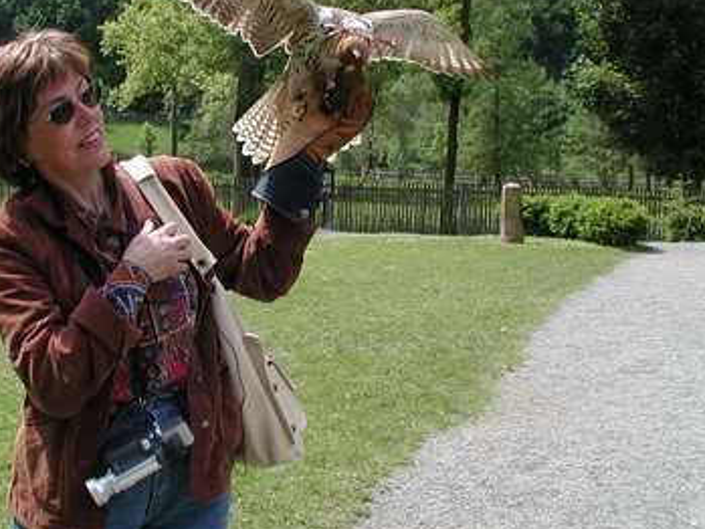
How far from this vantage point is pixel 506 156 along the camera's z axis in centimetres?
4437

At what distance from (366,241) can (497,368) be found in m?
13.5

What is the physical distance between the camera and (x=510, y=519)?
19.8 feet

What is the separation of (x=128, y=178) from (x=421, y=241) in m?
21.4

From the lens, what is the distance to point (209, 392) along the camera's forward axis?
226 cm

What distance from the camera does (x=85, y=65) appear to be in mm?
2115

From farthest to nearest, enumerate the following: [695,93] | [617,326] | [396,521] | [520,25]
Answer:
[520,25]
[695,93]
[617,326]
[396,521]

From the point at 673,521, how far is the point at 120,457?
15.8 feet

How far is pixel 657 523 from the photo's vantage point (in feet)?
19.9

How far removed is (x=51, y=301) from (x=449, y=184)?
29.3 meters

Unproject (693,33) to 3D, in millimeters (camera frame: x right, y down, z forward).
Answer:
(10863, -7398, 32966)

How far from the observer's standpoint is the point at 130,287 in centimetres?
197

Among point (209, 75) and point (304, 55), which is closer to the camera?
point (304, 55)

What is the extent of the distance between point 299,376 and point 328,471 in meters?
2.70

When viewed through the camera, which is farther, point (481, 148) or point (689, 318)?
point (481, 148)

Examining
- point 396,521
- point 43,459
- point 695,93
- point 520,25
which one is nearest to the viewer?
point 43,459

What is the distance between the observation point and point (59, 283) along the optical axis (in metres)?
2.06

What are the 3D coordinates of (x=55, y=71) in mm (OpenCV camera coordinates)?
(-607, -394, 2029)

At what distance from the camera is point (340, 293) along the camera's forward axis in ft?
47.8

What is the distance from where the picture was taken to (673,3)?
32224mm

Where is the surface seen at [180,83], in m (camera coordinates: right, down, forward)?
(-8.82, -9.30, 51.46)

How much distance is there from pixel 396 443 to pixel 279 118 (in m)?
5.19

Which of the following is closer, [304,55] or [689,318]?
[304,55]
